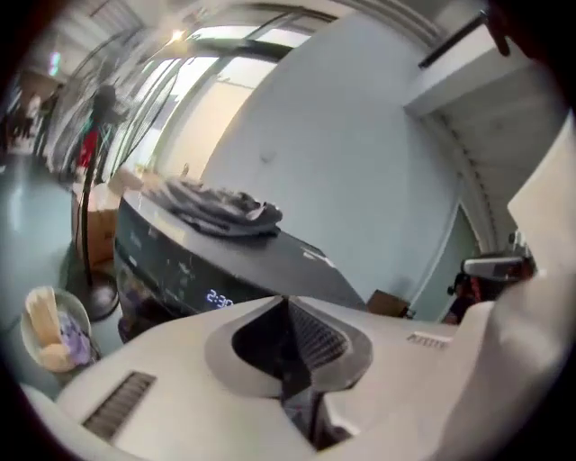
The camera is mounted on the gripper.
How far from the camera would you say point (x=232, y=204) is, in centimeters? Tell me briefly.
Seen from the camera, point (x=232, y=204) lies at a depth of 34.1 centimeters.

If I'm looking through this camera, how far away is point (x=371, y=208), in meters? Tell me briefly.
The camera is separated from point (x=371, y=208) by 0.917 meters.

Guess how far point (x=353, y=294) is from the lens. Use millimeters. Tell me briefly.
Point (x=353, y=294) lies at roughly 289 millimeters from the camera.

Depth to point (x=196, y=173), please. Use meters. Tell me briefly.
Point (x=196, y=173) is at a depth of 1.164 meters.

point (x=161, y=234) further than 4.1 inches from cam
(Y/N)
Y.

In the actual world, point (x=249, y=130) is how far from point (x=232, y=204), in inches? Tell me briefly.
Going straight from point (x=249, y=130) to point (x=232, y=204) covers 31.4 inches.

